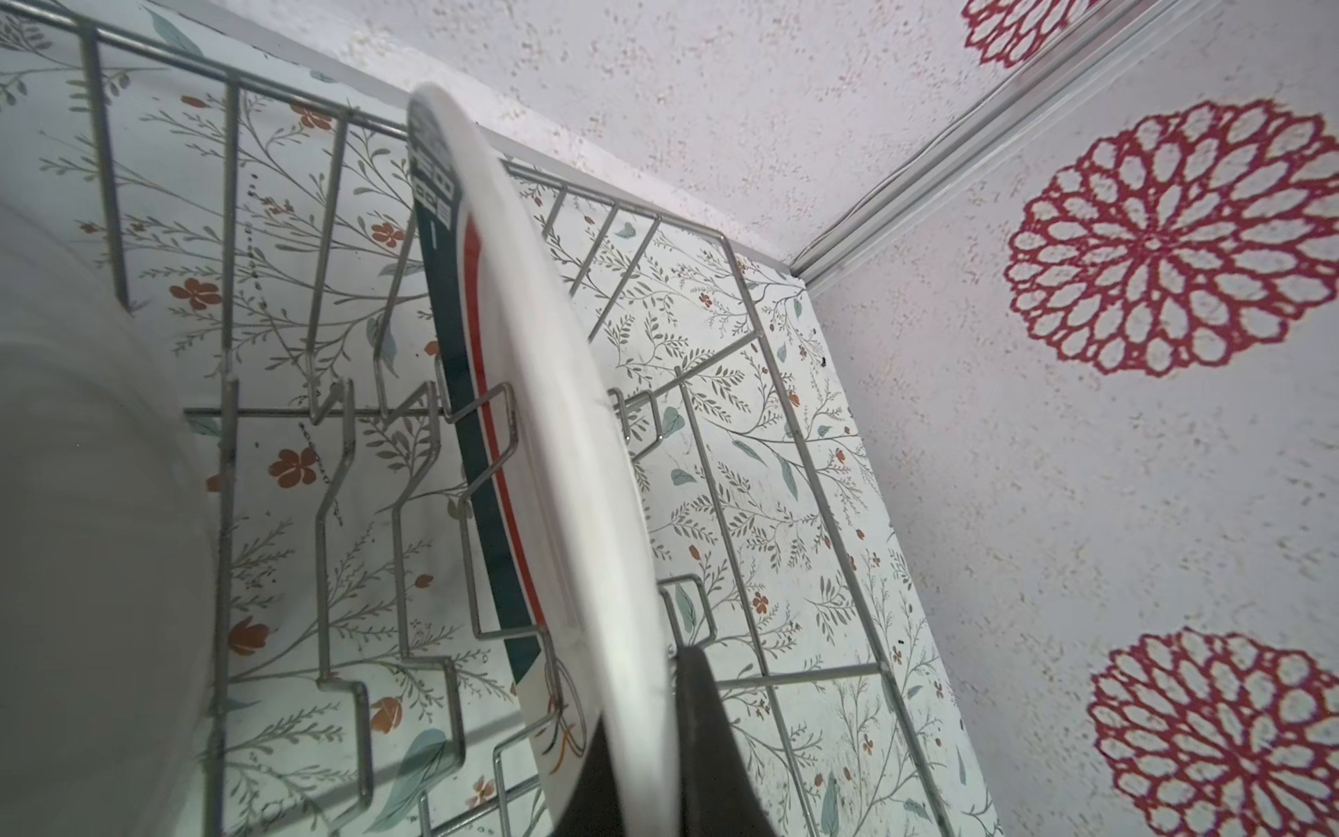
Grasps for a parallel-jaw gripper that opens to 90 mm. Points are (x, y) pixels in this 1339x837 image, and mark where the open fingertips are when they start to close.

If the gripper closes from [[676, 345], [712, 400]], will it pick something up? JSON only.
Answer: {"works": true}

